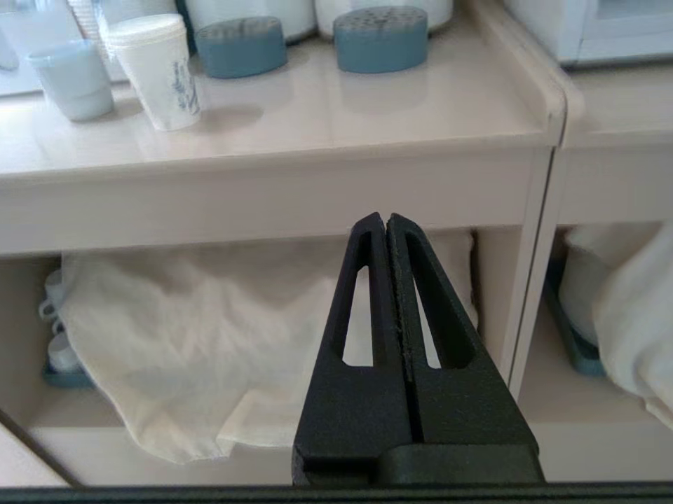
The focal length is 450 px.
<question>Which of the two, the surface at (116, 132) or the surface at (401, 157), is further from the camera?</question>
<answer>the surface at (116, 132)</answer>
<question>Checking: how far is the surface at (134, 157) from my camera right now (centimetres)?</question>
<answer>44.9cm</answer>
<question>At what distance from the camera does the surface at (545, 166) appear (centimetres)?</question>
<answer>41.4cm</answer>
<question>The surface at (112, 176) is how far from the camera (centimetres)?</question>
<answer>44.9cm</answer>
<question>How far does the camera sit from the surface at (501, 208) (centimetres)?</question>
<answer>44.9cm</answer>
<question>How far is the surface at (476, 198) located from the surface at (545, 166) (centimetres)?</question>
<answer>6.8cm</answer>
<question>How far away from the viewer does the surface at (476, 198) sit (centimetres)?</question>
<answer>44.2cm</answer>
<question>If you stretched a string from the surface at (401, 157) straight to the surface at (501, 208), how long would it be (centimetres)?</question>
<answer>11.8cm</answer>
